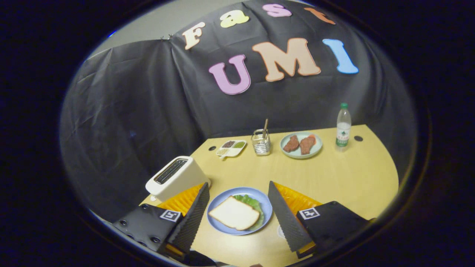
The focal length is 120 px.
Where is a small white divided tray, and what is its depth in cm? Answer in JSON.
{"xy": [231, 148], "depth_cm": 68.6}
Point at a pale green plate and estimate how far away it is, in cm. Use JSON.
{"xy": [297, 155], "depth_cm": 45.9}
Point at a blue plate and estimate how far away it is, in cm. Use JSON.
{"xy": [222, 228], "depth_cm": 24.5}
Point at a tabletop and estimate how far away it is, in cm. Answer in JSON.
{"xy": [334, 174], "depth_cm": 32.3}
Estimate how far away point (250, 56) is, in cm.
59.7
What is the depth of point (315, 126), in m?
0.699
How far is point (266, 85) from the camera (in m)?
0.688
